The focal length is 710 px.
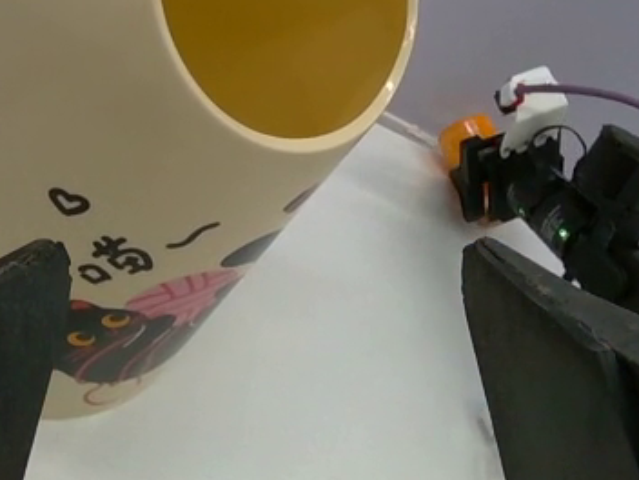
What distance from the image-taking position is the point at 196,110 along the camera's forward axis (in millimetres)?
242

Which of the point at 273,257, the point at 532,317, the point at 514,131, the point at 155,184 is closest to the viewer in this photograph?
the point at 532,317

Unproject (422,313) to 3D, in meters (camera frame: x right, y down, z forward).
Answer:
(0.091, 0.064, 0.648)

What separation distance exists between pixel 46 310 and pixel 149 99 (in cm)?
11.9

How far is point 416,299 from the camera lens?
2.153 ft

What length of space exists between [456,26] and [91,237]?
1.830 ft

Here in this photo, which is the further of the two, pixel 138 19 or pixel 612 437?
pixel 138 19

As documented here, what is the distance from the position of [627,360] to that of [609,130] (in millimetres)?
557

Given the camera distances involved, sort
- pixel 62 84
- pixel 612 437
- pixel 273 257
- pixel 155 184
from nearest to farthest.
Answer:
1. pixel 612 437
2. pixel 62 84
3. pixel 155 184
4. pixel 273 257

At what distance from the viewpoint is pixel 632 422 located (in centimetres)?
8.0

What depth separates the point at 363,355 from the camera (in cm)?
58.4

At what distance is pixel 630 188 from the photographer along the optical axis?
57.5 centimetres

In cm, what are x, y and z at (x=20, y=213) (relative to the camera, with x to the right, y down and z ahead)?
(-12.3, -1.1, 28.8)

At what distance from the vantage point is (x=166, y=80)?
233 millimetres

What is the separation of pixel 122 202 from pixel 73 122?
39 mm

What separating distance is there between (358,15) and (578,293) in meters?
0.262

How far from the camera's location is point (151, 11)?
220 millimetres

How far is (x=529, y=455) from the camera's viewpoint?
0.115 m

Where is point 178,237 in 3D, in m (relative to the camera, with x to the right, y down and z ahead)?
(-0.059, -0.002, 0.297)

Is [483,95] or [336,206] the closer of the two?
[336,206]

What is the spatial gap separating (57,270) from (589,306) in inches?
3.94

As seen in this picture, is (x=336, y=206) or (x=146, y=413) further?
(x=336, y=206)

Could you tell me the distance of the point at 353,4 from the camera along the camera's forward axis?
1.128ft
